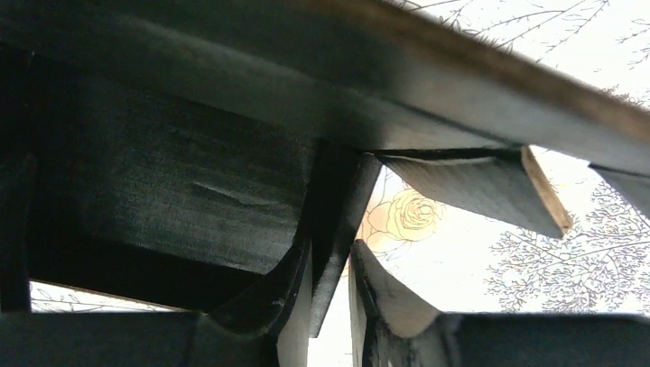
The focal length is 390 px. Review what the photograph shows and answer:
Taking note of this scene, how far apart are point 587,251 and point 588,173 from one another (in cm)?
4.0

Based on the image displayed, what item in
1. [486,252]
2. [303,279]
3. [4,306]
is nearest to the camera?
[303,279]

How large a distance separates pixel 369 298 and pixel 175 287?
10.0 cm

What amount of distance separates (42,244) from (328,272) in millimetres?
112

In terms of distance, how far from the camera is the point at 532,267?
7.13 inches

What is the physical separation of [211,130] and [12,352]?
115 millimetres

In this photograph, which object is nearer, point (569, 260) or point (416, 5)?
point (416, 5)

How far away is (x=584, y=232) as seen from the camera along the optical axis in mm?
177

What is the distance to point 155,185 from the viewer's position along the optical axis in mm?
148

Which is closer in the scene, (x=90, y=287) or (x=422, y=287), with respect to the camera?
(x=90, y=287)

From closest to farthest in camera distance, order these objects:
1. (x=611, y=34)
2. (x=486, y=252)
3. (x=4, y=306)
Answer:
(x=4, y=306)
(x=611, y=34)
(x=486, y=252)

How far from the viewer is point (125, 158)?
0.473 feet

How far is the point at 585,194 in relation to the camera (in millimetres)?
169

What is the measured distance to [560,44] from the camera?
14.6 cm

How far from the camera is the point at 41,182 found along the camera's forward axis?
0.481ft

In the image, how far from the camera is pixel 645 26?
14.6cm

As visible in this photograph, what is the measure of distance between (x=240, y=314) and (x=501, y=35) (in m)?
0.133

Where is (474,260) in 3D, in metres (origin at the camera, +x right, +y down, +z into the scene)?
(0.069, 0.035, 0.177)

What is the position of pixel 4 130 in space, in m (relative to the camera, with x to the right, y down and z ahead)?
(-0.104, -0.017, 0.129)

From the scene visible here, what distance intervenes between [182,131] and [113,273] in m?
0.064

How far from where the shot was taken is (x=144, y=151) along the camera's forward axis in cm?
14.3

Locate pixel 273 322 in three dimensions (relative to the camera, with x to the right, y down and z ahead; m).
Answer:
(-0.009, 0.026, 0.072)

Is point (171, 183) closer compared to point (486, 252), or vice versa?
point (171, 183)
